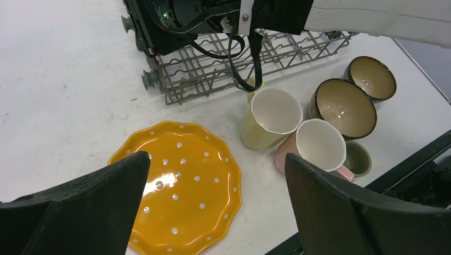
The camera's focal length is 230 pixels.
1. To remove the pink mug at pixel (315, 143) from the shot by discarding one half, right or left, which half goes? Answer in JSON.
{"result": "right"}
2. Hand placement for shoving the pale yellow mug at pixel (273, 115) toward the gripper: right or left side of it, from the camera's view? Answer in JSON.
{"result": "right"}
